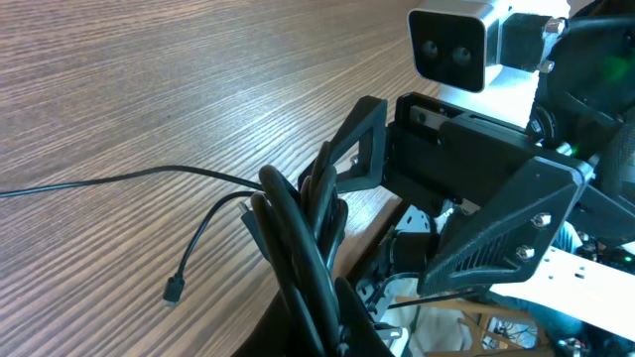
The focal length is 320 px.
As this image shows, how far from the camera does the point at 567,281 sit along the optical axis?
32.2 cm

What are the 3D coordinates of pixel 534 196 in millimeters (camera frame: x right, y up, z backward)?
(91, -7, -134)

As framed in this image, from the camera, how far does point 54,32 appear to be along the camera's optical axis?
0.794 feet

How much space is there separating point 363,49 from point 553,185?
0.43 m

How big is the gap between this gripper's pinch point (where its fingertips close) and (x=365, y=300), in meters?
0.34

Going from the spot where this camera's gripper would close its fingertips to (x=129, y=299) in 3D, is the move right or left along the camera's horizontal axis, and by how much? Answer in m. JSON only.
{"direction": "left", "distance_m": 0.150}

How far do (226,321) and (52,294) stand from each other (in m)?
0.14

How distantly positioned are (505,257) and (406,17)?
58.4 centimetres

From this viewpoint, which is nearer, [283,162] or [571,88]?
[571,88]

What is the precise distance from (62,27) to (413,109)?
271 millimetres

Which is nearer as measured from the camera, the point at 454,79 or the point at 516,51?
the point at 516,51

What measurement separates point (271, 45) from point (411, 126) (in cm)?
24.8

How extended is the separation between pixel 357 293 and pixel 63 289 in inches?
11.48

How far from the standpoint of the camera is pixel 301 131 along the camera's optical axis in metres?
0.40

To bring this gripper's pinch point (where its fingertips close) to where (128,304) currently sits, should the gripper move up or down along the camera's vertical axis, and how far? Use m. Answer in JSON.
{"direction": "down", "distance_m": 0.066}

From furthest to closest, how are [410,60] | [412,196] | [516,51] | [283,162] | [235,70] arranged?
[410,60] → [283,162] → [235,70] → [412,196] → [516,51]

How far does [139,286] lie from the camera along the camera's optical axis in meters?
0.26

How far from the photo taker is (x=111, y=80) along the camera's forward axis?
0.26 meters

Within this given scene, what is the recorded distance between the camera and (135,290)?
10.15 inches

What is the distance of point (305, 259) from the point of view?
6.8 cm

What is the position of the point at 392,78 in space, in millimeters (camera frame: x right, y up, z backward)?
(128, 174, -555)

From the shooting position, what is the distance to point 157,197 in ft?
0.91

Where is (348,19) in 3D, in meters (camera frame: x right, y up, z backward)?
(0.047, 0.246, -0.492)

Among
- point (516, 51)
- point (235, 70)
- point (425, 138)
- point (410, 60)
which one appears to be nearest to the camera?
point (516, 51)

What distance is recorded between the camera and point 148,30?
0.29 m

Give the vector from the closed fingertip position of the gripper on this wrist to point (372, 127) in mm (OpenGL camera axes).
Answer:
(35, 66, -104)

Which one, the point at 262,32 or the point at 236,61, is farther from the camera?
the point at 262,32
